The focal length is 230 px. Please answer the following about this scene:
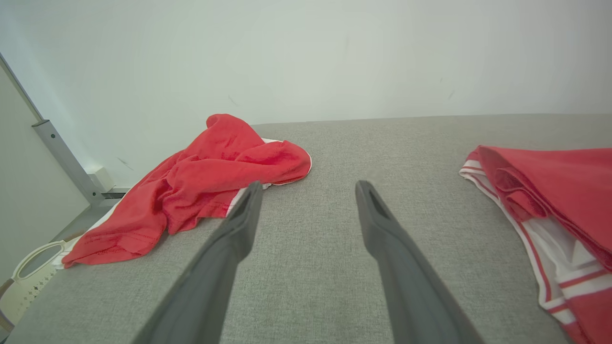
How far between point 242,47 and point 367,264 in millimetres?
581

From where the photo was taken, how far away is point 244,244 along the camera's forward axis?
85mm

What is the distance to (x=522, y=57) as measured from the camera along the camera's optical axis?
51.5 centimetres

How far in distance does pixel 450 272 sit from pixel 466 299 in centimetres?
2.2

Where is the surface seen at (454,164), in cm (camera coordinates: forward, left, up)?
(29.0, -18.6, 2.6)

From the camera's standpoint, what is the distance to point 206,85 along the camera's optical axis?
0.615 metres

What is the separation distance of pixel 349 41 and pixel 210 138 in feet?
1.351

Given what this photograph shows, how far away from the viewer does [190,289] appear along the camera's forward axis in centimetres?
6.1

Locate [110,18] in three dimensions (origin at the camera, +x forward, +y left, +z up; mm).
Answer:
(539, 493, 416)

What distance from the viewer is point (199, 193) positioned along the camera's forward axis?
0.240 meters

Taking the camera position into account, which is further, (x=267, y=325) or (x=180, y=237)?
(x=180, y=237)

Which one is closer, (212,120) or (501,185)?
(501,185)

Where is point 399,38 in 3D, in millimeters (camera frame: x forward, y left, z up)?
(521, -211, 335)

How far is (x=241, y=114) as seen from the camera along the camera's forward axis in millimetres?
653

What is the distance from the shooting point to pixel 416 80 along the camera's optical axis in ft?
1.856

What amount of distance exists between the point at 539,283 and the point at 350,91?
0.532 meters

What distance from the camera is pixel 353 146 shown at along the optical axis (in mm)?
350

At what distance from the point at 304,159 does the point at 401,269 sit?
227 mm

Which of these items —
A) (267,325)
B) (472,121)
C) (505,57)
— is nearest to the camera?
(267,325)

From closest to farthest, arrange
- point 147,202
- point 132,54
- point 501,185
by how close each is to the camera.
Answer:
point 501,185 < point 147,202 < point 132,54

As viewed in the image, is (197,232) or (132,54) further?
(132,54)

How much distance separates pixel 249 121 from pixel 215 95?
0.370ft

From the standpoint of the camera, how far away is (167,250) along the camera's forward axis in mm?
236
